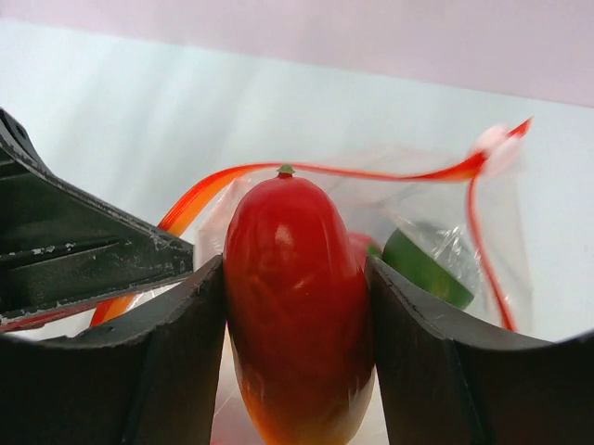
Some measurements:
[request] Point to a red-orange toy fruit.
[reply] (x=295, y=307)
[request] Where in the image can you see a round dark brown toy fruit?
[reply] can't see any round dark brown toy fruit
